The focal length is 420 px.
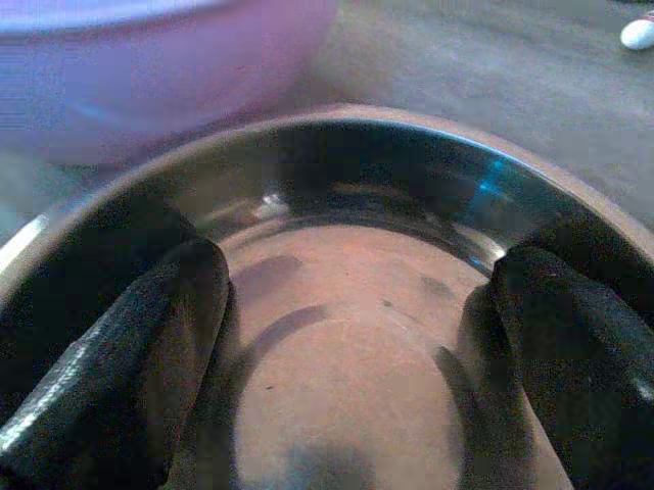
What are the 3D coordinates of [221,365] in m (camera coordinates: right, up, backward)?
(-0.025, -0.030, -0.097)

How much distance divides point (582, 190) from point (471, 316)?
4.0 cm

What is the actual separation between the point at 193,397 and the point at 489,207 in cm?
8.4

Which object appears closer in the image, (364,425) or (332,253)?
(364,425)

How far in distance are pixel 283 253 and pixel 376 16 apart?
137 millimetres

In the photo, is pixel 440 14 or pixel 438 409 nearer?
pixel 438 409

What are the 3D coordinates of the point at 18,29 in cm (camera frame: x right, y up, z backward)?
(-5.7, 3.8, -7.6)

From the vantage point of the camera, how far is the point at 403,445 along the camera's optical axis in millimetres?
86

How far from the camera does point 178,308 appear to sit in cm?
6.9

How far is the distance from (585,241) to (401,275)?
0.044 metres

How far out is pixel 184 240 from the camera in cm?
10.3

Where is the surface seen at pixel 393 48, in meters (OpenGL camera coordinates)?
(0.029, 0.082, -0.177)

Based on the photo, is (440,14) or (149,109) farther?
(440,14)

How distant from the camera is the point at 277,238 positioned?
117 mm

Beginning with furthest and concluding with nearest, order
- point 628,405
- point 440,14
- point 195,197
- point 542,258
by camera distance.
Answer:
point 440,14 → point 195,197 → point 542,258 → point 628,405

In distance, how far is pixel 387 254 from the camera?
4.55 inches

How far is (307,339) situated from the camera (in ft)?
0.331

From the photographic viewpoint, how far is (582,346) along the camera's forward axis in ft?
0.213

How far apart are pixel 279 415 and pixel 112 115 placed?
84mm

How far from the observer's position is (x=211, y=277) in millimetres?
85

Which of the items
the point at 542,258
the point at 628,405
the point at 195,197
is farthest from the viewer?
the point at 195,197

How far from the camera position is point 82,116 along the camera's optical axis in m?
0.101

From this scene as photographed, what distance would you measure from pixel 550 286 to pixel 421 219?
0.046 m
